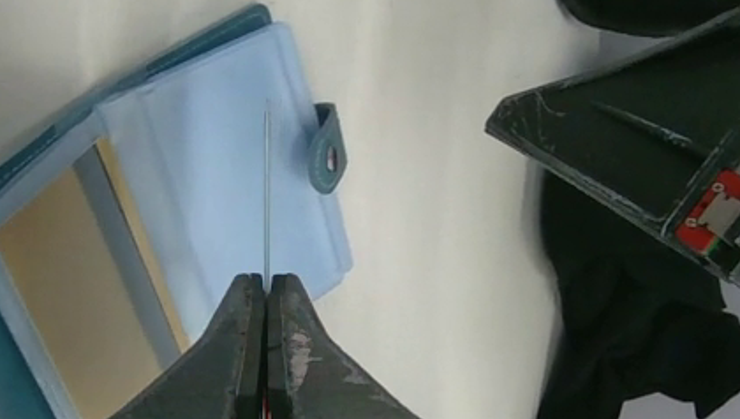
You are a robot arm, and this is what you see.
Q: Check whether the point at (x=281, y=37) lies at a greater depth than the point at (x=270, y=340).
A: Yep
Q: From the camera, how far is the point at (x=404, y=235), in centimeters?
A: 35.4 cm
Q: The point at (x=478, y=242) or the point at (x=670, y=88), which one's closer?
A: The point at (x=670, y=88)
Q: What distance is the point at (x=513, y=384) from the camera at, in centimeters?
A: 48.1 cm
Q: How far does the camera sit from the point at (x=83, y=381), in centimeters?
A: 18.6 cm
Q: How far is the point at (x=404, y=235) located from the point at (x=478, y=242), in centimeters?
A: 7.9 cm
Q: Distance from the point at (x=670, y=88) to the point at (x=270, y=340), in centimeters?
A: 16.5 cm
